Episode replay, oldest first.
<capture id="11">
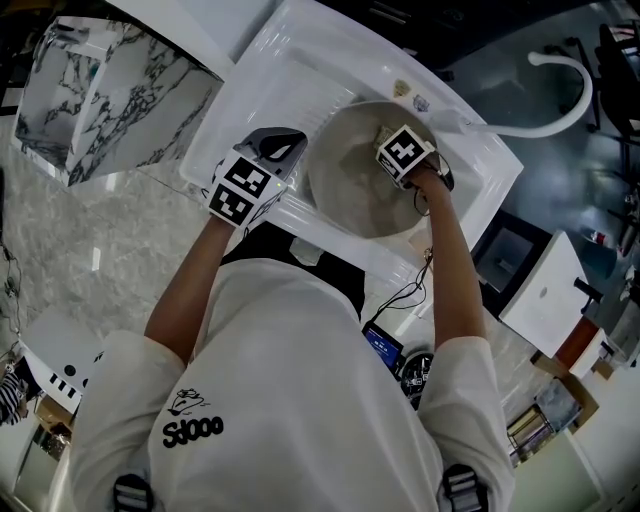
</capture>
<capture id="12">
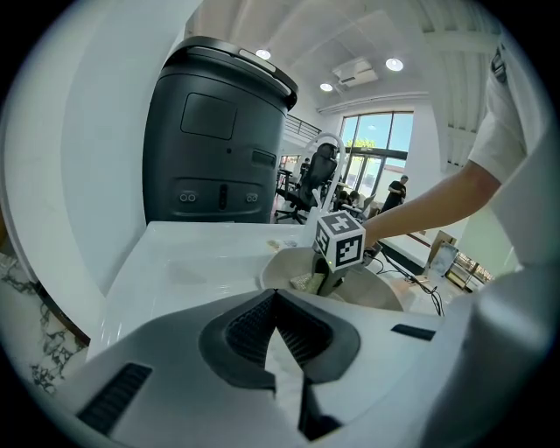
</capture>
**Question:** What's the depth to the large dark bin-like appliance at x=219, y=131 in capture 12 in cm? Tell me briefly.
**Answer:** About 32.8 cm.

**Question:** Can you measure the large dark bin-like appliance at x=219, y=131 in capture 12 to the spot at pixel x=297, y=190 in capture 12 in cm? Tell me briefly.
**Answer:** Just about 144.3 cm.

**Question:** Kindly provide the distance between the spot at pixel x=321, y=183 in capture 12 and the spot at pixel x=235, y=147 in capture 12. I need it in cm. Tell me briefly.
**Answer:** That's roughly 128.6 cm.

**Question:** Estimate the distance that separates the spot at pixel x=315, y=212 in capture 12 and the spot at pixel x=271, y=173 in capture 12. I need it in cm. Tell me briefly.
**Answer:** That's roughly 26.8 cm.

